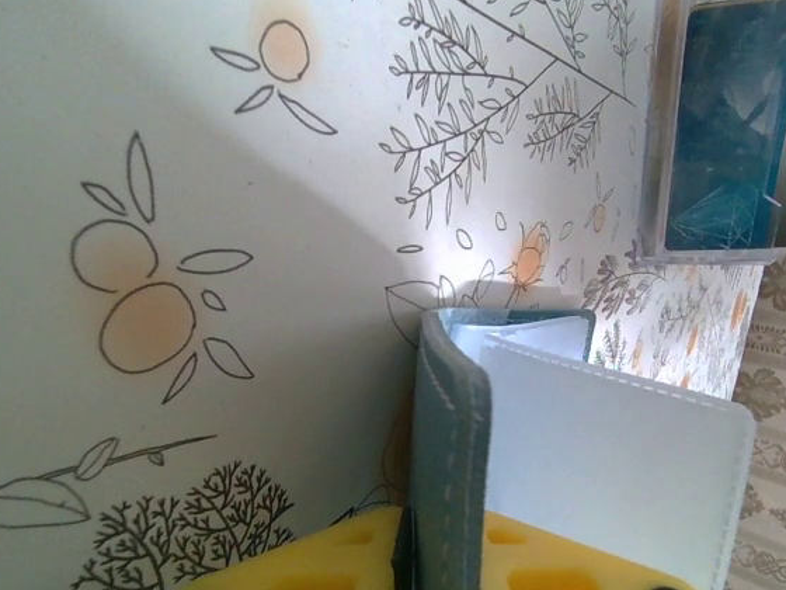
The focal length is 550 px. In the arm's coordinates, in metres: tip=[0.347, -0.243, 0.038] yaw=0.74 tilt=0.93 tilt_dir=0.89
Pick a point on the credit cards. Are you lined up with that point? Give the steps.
Credit cards: pixel (731, 128)
Going straight down, the gripper lands at: (338, 487)
Gap right in the image ≈ 0.172 m
Gap up in the image ≈ 0.067 m
Image right, in the arm's axes = (cos(yaw), sin(yaw)) = (cos(0.74), sin(0.74)) = (0.738, 0.674)
Image up, in the arm's axes = (-sin(yaw), cos(yaw)) = (-0.674, 0.738)
Move = gap right * image right + gap up * image up = 0.172 * (0.738, 0.674) + 0.067 * (-0.674, 0.738) = (0.082, 0.165) m
Target = tip + move = (0.347, -0.243) + (0.082, 0.165) = (0.429, -0.078) m
Distance to move = sqrt(0.082^2 + 0.165^2) = 0.184 m
Lined up (within 0.02 m)? 0.184 >= 0.02, so no
